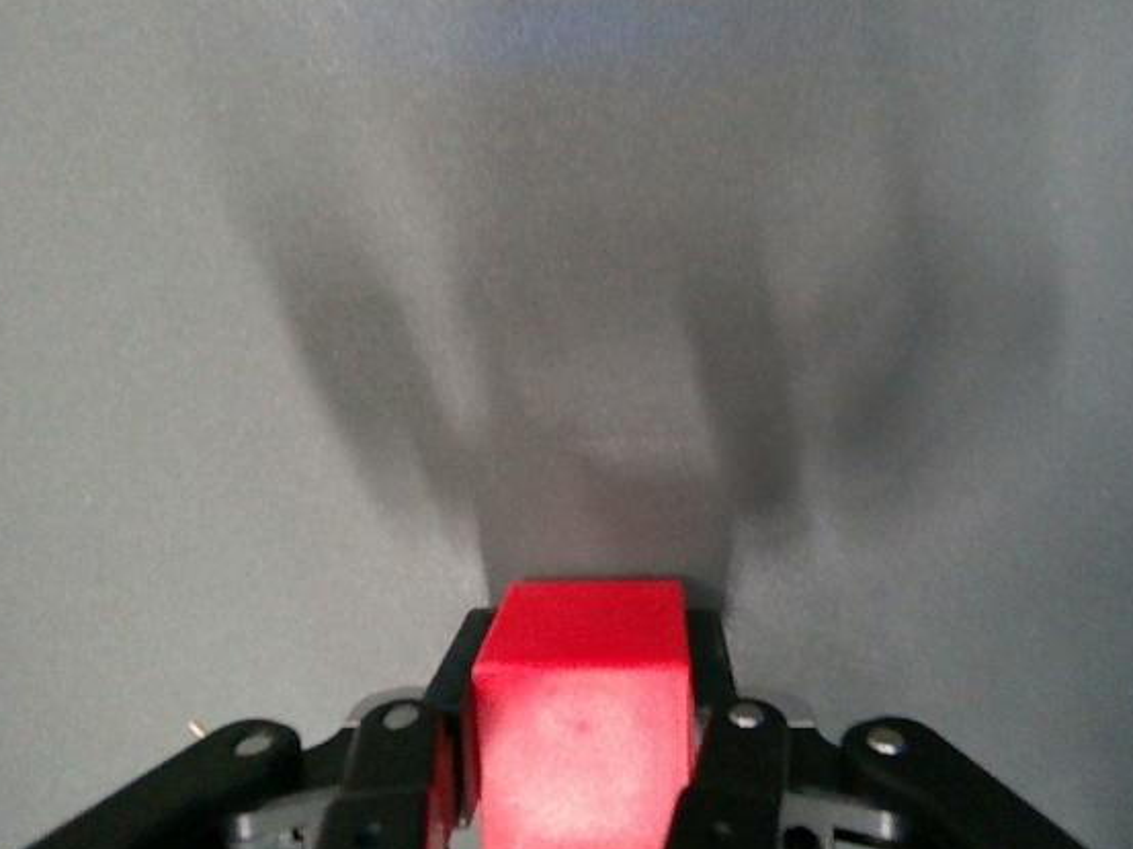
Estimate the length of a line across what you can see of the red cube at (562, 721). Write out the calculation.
Actual size ~ 3.3 cm
Edges: (476, 721), (691, 721)
Size in pixels = 691 - 476 = 215 px
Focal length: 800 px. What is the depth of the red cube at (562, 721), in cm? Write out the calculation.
Depth = focal length * actual size / size in pixels = 800 * 3.3 / 215 = 12.3 cm
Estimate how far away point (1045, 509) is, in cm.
15.3
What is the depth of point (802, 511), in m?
0.153
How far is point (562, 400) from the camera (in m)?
0.147
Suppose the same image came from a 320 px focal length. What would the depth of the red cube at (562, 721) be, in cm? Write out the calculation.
Depth = focal length * actual size / size in pixels = 320 * 3.3 / 215 = 4.9 cm
